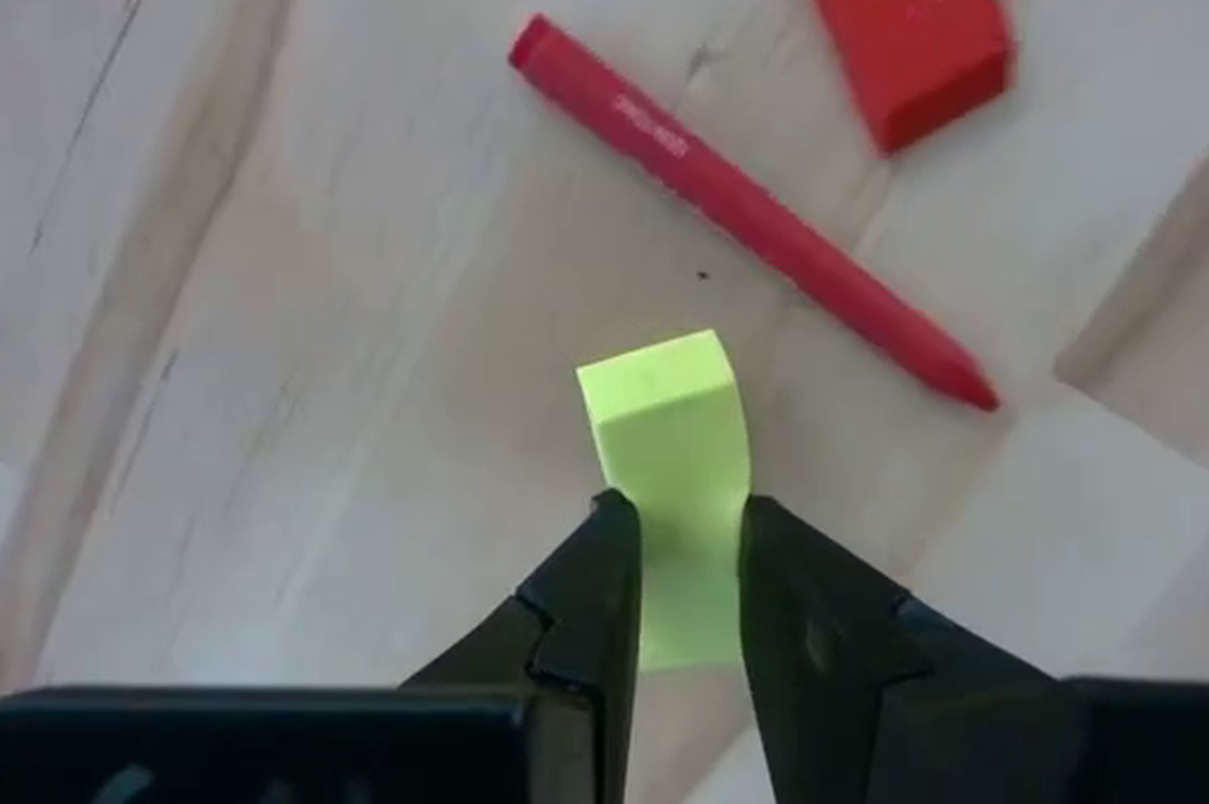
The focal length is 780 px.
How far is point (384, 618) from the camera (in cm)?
12.8
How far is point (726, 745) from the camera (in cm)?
13.9
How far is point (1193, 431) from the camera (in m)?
0.127
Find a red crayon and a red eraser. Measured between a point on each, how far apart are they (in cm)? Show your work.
Red crayon: at (559, 63), depth ≈ 10.3 cm
Red eraser: at (915, 20), depth ≈ 10.1 cm
Gap in the image plane ≈ 4.7 cm
Depth gap = 10.3 - 10.1 = 0.2 cm
Distance = sqrt(gap in the image plane^2 + depth gap^2) = sqrt(4.7^2 + 0.2^2) = 4.7 cm
